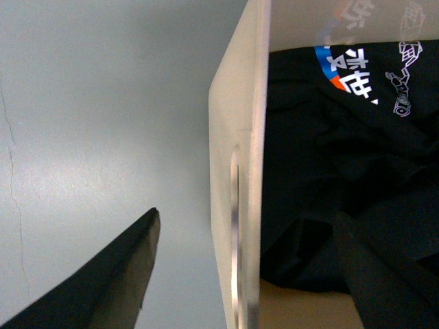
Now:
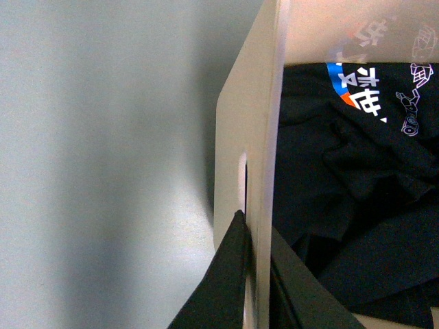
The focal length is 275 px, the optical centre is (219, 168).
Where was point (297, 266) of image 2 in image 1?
on the gripper
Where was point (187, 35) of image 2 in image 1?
out of view
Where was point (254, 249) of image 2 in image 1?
on the gripper
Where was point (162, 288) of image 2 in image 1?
hidden
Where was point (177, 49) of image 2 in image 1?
out of view
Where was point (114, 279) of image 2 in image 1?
hidden
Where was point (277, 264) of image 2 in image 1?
on the gripper
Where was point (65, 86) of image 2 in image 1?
out of view
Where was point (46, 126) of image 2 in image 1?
out of view
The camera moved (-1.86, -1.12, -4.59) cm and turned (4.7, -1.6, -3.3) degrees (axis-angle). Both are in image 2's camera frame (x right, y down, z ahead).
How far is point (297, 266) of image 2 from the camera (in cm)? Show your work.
Match in image 1: it moves with the camera, so can't triangulate
Depth by eye: about 7.0 cm
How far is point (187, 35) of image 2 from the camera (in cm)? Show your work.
Match in image 1: out of view, so can't triangulate
Depth by eye: about 32.8 cm
